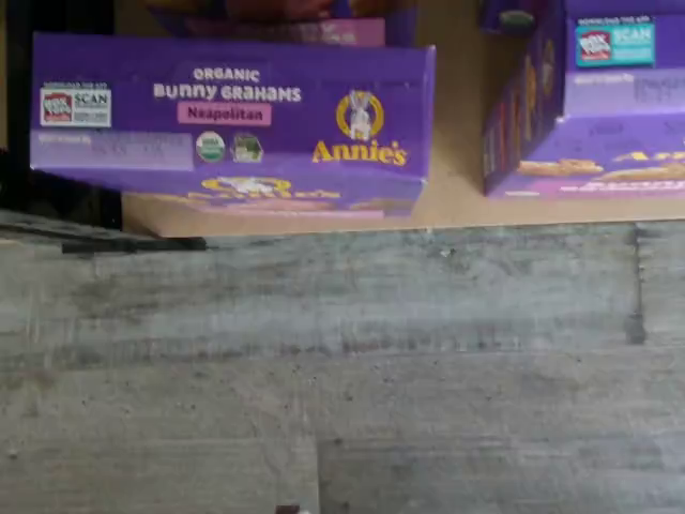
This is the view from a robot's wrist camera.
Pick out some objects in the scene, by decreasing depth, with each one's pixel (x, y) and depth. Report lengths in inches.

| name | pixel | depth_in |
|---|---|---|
| purple cracker box | [206, 124] | 8.5 |
| purple cracker box | [595, 106] | 8.3 |

